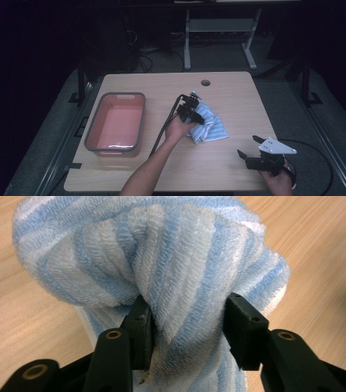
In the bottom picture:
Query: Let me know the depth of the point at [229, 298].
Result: approximately 3.5 in
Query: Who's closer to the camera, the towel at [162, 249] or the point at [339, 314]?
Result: the towel at [162, 249]
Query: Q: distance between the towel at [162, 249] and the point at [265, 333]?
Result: approximately 2.2 in
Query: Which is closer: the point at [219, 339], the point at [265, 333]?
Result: the point at [265, 333]
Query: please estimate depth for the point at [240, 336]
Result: approximately 3.0 in
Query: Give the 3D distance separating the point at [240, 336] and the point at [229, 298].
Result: approximately 0.8 in
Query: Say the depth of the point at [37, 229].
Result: approximately 3.6 in
